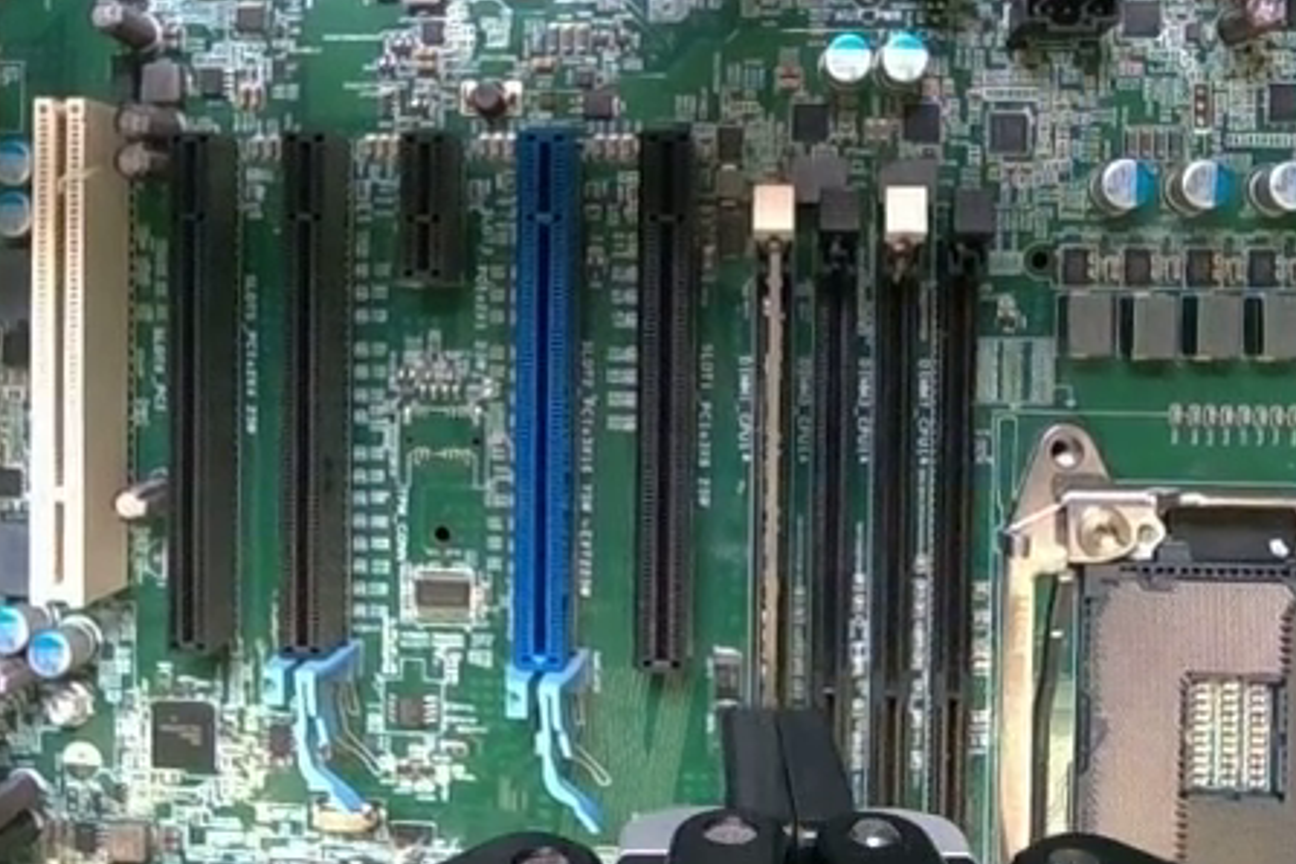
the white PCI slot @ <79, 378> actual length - 8.4 cm
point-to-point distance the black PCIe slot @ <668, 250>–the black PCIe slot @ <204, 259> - 8.0 cm
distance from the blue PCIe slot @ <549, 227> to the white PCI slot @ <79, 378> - 8.3 cm
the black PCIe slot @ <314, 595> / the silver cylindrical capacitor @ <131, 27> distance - 10.3 cm
